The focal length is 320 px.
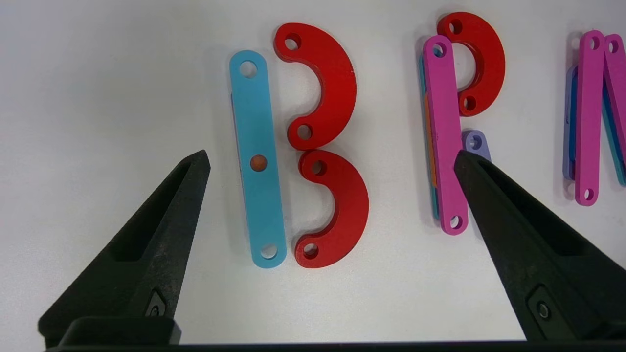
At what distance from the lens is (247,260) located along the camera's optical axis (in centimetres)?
18.7

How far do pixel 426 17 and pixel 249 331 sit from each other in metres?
0.229

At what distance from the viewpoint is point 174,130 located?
17.1cm

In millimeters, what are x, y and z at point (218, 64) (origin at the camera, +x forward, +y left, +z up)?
(175, 51, 61)

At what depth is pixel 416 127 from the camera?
0.211 meters

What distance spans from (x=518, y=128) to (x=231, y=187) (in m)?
0.211

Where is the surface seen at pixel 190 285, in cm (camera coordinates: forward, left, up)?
(18.0, 6.8, -6.4)

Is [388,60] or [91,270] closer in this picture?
[91,270]

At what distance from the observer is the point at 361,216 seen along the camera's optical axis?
0.198 meters

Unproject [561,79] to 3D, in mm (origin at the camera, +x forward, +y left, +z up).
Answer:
(241, -194, 72)

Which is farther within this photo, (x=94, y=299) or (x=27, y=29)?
(x=27, y=29)

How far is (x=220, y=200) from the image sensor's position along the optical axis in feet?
0.593

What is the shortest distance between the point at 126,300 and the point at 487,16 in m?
0.262

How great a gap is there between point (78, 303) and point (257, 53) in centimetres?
14.1

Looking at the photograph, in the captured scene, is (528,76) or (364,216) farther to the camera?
(528,76)

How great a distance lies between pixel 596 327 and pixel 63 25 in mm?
227

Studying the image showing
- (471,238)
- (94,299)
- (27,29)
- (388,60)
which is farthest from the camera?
(471,238)

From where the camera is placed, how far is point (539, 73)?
23.5 cm

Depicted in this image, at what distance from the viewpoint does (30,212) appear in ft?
0.514

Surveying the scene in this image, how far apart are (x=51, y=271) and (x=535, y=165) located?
322mm

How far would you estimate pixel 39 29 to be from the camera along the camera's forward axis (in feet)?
0.502

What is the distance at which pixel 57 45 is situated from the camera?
15.5 cm

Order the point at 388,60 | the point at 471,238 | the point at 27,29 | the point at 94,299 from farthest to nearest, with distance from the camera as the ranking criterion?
the point at 471,238 > the point at 388,60 > the point at 27,29 > the point at 94,299
